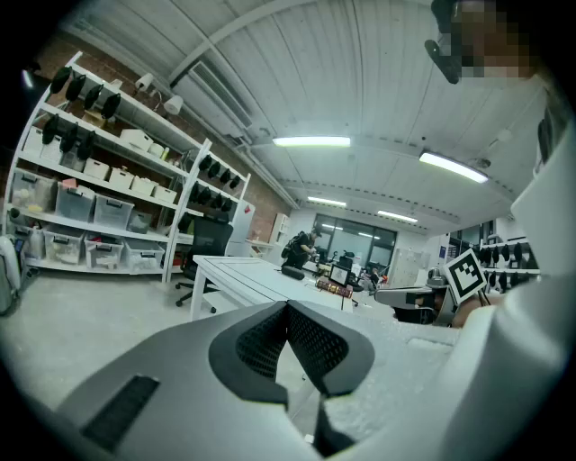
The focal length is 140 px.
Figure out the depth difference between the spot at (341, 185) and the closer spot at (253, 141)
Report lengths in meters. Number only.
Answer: 0.95
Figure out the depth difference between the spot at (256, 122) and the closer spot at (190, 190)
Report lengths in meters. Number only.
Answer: 0.58
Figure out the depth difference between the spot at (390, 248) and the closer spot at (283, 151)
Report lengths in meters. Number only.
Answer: 1.56
